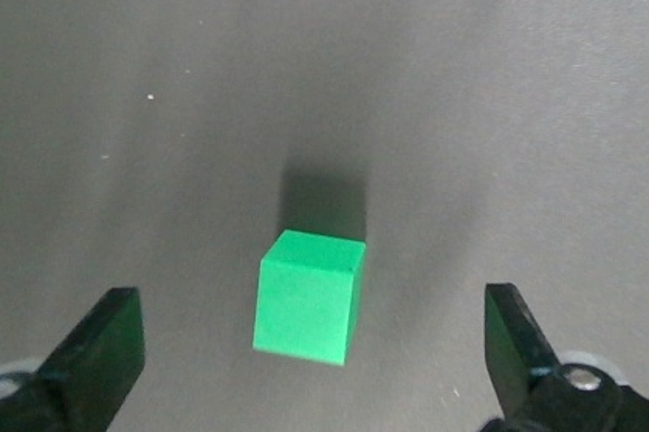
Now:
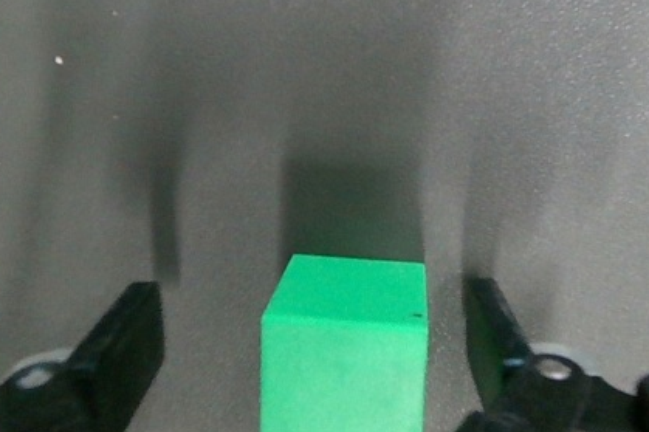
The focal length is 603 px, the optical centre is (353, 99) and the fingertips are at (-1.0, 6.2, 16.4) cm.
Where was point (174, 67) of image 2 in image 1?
[220, 106]
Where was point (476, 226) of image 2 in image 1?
[399, 222]
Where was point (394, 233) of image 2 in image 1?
[348, 221]
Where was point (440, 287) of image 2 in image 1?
[375, 257]
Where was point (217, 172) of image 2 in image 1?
[241, 174]
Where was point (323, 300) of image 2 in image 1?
[299, 256]
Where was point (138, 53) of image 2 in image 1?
[198, 96]
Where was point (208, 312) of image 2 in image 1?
[229, 261]
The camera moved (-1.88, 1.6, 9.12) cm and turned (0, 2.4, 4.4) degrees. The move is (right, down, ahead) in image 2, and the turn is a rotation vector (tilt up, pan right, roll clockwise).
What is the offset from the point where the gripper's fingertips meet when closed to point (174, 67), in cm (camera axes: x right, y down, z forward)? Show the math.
Match in image 1: (220, 106)
Lens distortion: small
Without the rotation = (220, 106) rotated by (0, -2.4, -4.4) degrees = (194, 117)
Shift in y = 117 - 67 = 50 px
Pixels from centre = 117 - 99 = 18 px
Depth = (focal length * move down - pixels from centre * move ahead) / shift = (603 * 1.6 - 18 * 9.12) / 50 = (964.8 - 164.16) / 50 = 800.64 / 50 = 16.0 cm
Right of the camera = (x - centre x) * depth / focal length = (174 - 353) * 16.0 / 603 = -4.7 cm
Down from the camera = (y - centre y) * depth / focal length = (67 - 99) * 16.0 / 603 = -0.8 cm
Offset = (right, down, depth) - fingertips = (-4.7, -0.8, 16.0) - (-1.0, 6.2, 16.4) = (-3.7, -7.0, -0.4) cm
Would the fingertips close on that exact spot? no
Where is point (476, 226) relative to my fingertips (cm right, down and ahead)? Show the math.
Match in image 1: (399, 222)
Lens distortion: small
Without the rotation = (399, 222) rotated by (0, -2.4, -4.4) degrees = (383, 219)
Shift in x = 383 - 476 = -93 px
Pixels from centre = 383 - 353 = 30 px
Depth = (focal length * move right - pixels from centre * move ahead) / shift = (603 * (-1.88) - 30 * 9.12) / (-93) = (-1133.64 - 273.6) / (-93) = -1407.24 / (-93) = 15.1 cm
Right of the camera = (x - centre x) * depth / focal length = (476 - 353) * 15.1 / 603 = 3.1 cm
Down from the camera = (y - centre y) * depth / focal length = (226 - 99) * 15.1 / 603 = 3.2 cm
Offset = (right, down, depth) - fingertips = (3.1, 3.2, 15.1) - (-1.0, 6.2, 16.4) = (4.1, -3.0, -1.3) cm
Would the fingertips close on that exact spot? no
